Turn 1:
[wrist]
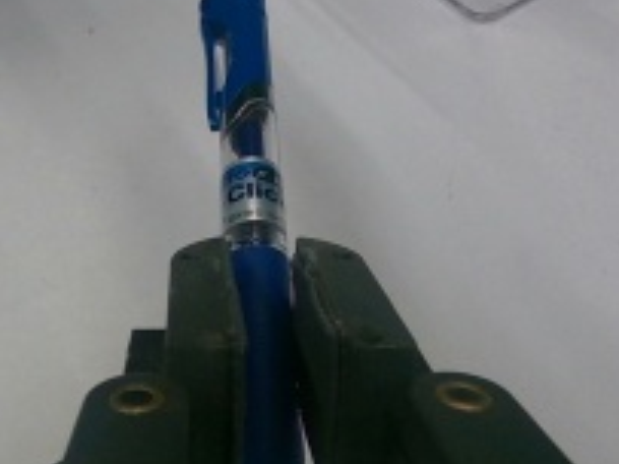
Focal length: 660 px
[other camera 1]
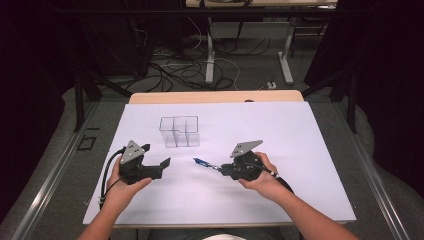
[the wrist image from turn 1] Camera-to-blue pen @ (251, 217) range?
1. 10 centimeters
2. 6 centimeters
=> 1.
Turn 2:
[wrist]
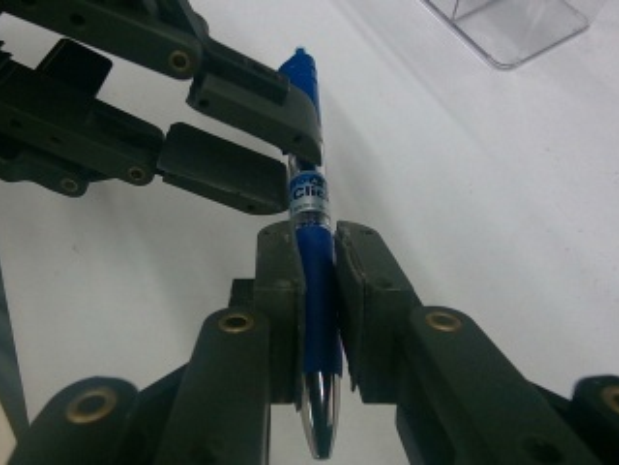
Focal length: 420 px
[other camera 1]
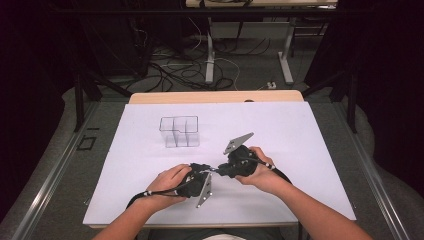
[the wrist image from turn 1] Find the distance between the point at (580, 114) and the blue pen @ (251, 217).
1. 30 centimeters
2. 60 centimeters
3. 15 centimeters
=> 3.
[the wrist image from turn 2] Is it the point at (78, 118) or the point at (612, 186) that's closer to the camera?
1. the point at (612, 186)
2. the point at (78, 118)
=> 2.
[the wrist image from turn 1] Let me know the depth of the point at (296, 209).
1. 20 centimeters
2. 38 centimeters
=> 1.
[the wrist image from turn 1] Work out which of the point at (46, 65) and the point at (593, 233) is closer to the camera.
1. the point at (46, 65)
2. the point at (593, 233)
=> 2.
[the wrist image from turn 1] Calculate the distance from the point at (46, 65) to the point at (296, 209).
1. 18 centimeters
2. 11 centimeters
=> 2.
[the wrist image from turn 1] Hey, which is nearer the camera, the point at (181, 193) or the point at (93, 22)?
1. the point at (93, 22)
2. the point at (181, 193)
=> 2.
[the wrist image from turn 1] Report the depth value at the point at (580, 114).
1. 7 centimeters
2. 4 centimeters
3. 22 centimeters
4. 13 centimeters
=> 3.
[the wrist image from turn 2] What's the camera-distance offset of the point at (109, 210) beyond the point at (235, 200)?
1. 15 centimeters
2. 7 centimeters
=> 2.
